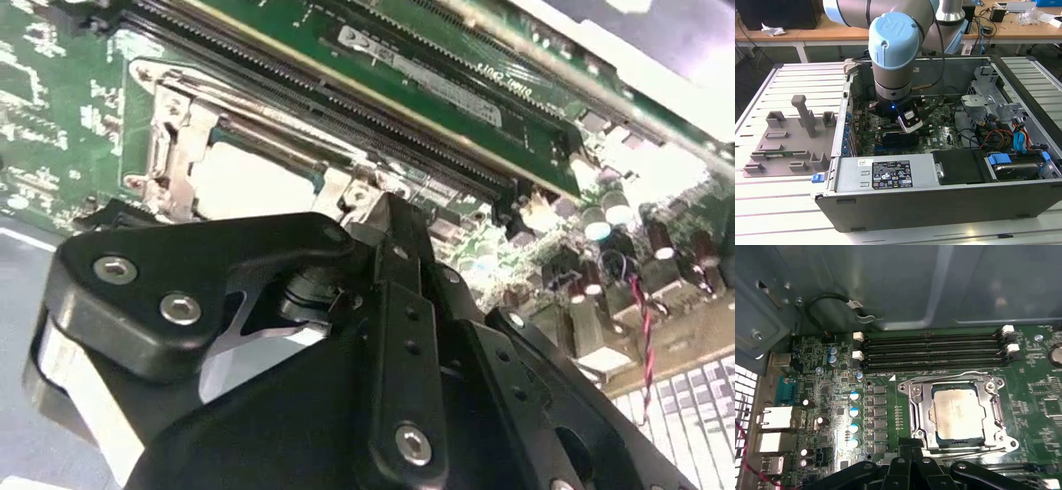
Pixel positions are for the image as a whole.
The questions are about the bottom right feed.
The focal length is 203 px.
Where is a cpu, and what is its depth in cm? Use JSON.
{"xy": [958, 412], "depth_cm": 18.1}
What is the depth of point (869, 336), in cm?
21.7
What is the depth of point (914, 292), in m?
0.172
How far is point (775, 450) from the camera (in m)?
0.153
